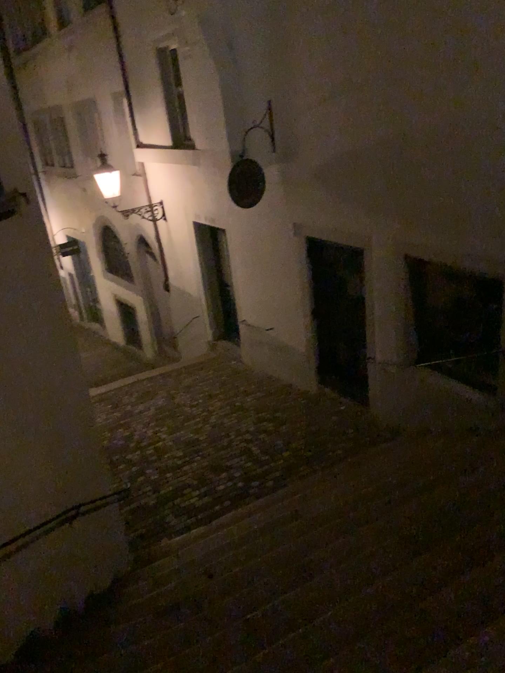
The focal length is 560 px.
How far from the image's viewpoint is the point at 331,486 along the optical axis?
4926mm

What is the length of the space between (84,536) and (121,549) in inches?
25.2

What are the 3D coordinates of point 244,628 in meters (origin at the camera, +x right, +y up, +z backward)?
(-0.03, -1.52, -2.83)

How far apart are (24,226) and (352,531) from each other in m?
2.90

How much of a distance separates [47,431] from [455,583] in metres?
2.55

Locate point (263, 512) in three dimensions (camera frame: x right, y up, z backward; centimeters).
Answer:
(10, -157, -475)

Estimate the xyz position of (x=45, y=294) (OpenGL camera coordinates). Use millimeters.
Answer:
(-1336, 225, -3596)

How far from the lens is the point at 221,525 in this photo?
4820 mm

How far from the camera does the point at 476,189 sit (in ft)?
15.3

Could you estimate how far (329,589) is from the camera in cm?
294

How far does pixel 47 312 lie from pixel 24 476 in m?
1.03

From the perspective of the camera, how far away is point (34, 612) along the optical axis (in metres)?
3.39

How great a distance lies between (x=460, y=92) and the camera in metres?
4.35

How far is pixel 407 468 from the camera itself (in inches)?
187

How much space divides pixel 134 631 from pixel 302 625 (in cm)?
122

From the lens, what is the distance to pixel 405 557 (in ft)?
9.82

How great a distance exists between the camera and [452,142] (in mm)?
4617
